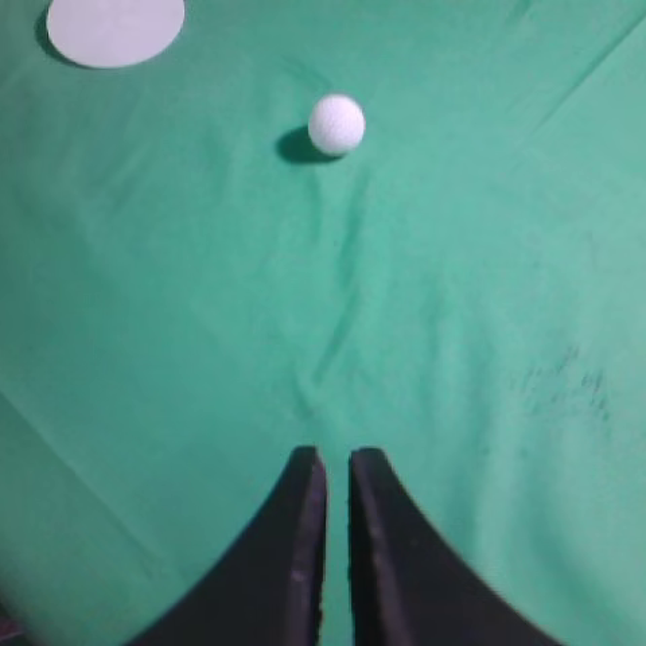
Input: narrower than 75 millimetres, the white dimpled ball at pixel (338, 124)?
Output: Yes
